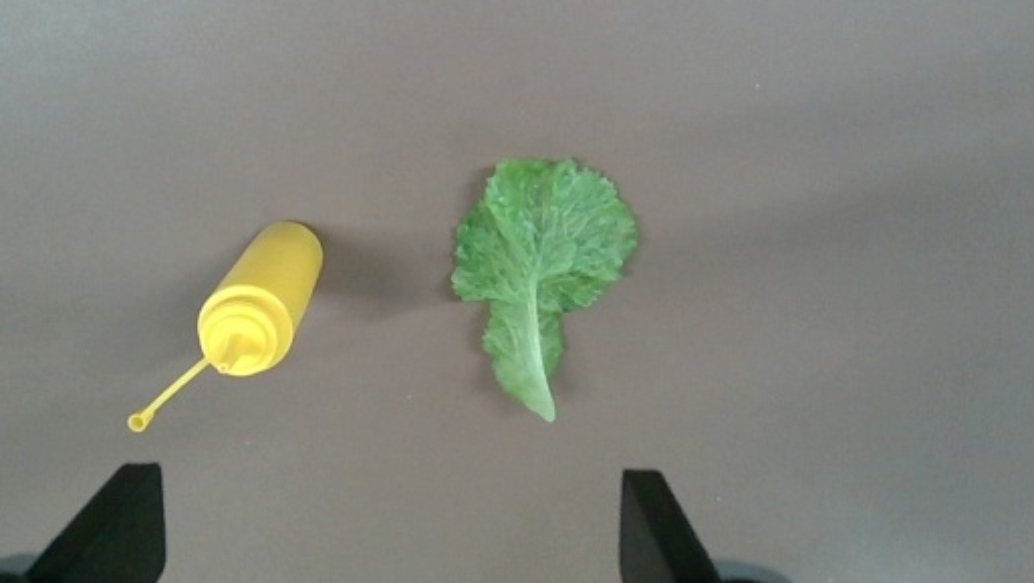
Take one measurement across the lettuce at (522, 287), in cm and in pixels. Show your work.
True size ≈ 14.3 cm
Edge pixels: (489, 358), (581, 165)
Size in pixels = √((581 − 489)² + (358 − 165)²) = 214 px
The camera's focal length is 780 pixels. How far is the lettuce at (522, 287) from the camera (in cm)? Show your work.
Depth = focal length × true size ÷ size in pixels = 780 × 14.3 ÷ 214 = 52.1 cm
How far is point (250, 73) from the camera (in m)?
0.50
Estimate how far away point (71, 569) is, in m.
0.11
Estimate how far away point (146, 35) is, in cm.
49.3
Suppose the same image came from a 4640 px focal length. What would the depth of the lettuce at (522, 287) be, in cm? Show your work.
Depth = focal length × true size ÷ size in pixels = 4640 × 14.3 ÷ 214 = 310.1 cm
